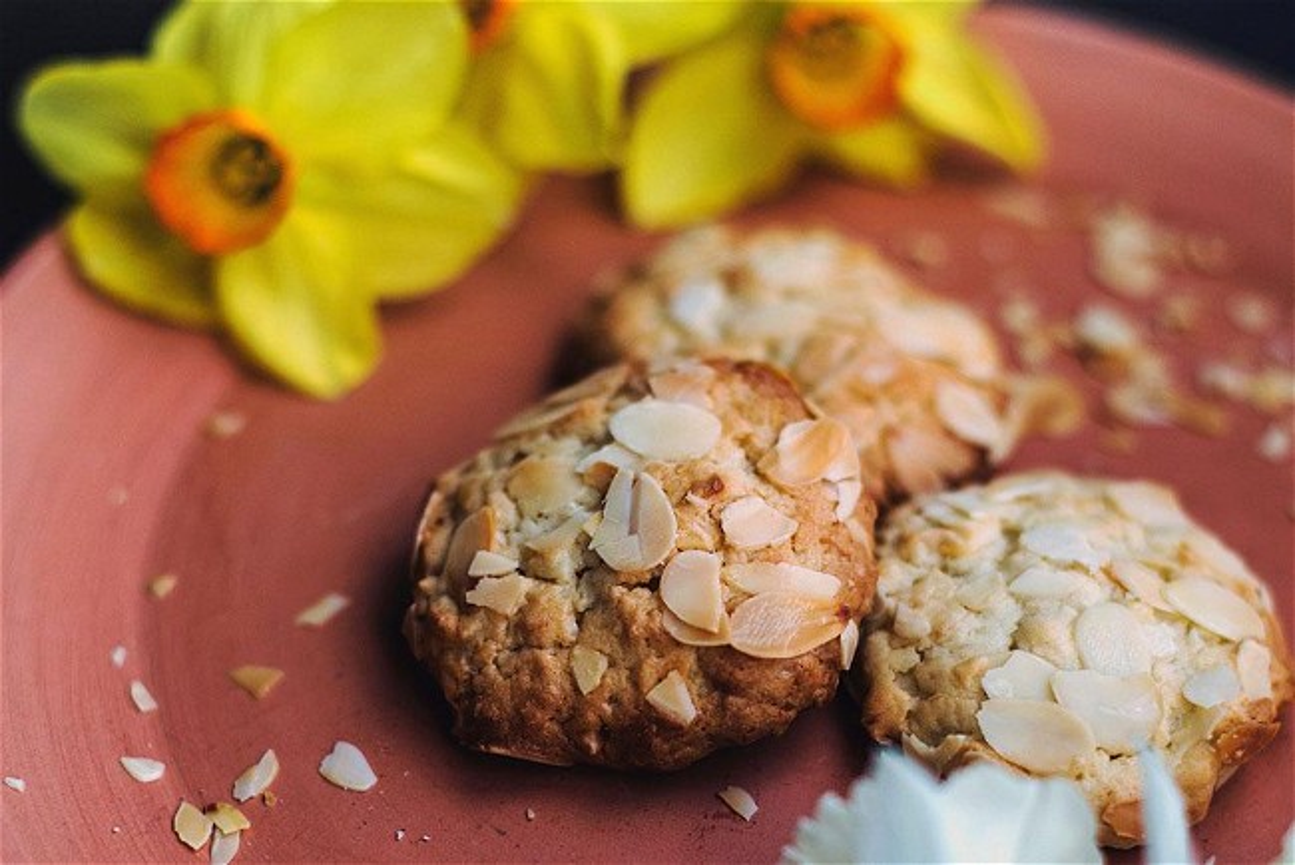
Could you tell me the width of the almond cookie located at 644,569? Give it in meters. Tell me briefly.
=> Around 0.06 m, I'd say.
How much does the daffodil petal located at 419,212 measure along its longest side? Give it in meters. Tell me briefly.
=> About 0.03 m, I think.
To grasp the toasted almond topping located at 1035,734, what opening width is needed? Give it in meters. Answer in a sentence.
=> My estimate is 0.01 m.
